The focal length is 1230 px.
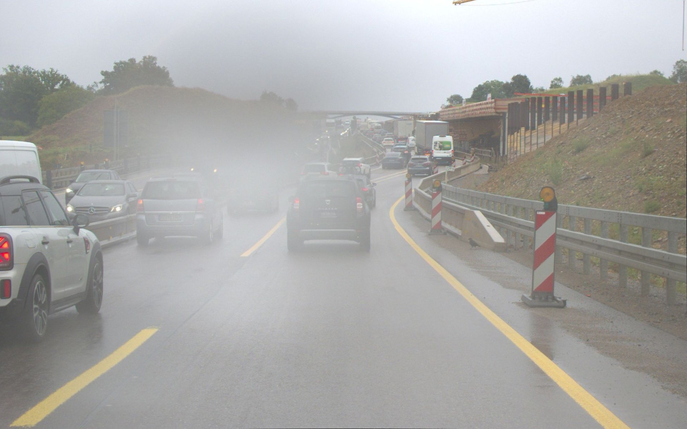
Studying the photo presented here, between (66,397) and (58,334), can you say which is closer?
(66,397)

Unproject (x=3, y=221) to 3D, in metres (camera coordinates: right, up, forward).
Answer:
(-2.94, -0.10, 10.69)

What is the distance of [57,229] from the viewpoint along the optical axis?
1080 centimetres

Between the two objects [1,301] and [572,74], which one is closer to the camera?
[1,301]

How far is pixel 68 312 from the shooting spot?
10747 mm

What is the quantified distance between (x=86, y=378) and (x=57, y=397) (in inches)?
62.6

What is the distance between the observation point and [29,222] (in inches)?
422

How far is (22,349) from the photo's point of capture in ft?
35.1

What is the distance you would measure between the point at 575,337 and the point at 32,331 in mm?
7176

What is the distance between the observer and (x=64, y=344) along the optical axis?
10.7 metres

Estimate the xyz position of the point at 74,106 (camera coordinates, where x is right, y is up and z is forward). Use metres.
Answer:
(-2.34, 0.90, 10.76)

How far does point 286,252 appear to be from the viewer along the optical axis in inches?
1008

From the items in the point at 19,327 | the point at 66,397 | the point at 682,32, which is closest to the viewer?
the point at 66,397

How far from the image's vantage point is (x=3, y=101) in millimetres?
10740

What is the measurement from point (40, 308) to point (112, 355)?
2.49ft

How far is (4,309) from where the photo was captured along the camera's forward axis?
10.6m

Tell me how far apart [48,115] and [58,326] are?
1834mm

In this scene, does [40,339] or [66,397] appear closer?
[66,397]

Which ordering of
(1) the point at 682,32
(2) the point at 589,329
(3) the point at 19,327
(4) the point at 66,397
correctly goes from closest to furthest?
(4) the point at 66,397
(3) the point at 19,327
(2) the point at 589,329
(1) the point at 682,32

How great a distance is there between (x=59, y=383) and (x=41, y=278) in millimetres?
1062

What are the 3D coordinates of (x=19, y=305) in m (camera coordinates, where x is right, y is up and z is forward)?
(-2.79, -0.82, 10.65)

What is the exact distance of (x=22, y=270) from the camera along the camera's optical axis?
1076 centimetres

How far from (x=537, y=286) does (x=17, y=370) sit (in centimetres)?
716
